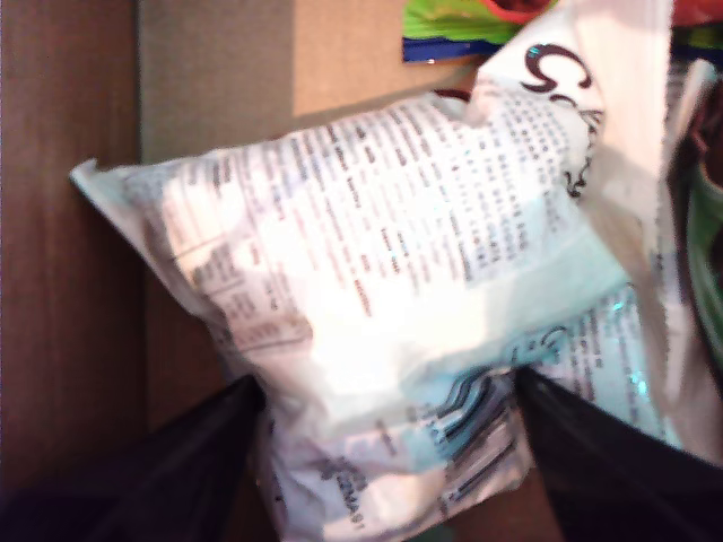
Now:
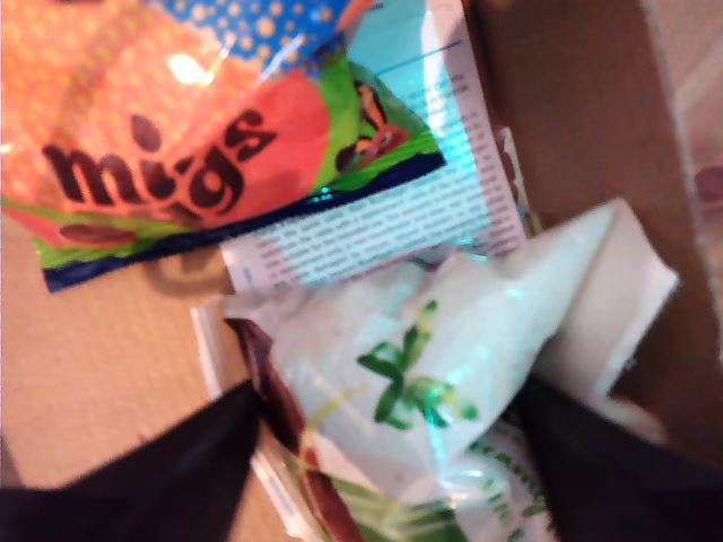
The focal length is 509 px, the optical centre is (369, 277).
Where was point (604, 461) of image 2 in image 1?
on the gripper
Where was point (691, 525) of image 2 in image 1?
on the gripper
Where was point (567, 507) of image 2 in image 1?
on the gripper
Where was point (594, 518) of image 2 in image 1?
on the gripper
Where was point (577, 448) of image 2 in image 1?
on the gripper
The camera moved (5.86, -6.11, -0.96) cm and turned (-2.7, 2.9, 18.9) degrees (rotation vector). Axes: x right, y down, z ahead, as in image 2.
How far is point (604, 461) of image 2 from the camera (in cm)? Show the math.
Same point in image 1: it moves with the camera, so can't triangulate
Estimated depth ≈ 8.6 cm
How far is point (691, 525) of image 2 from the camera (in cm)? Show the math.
Same point in image 1: it moves with the camera, so can't triangulate
Estimated depth ≈ 6.6 cm
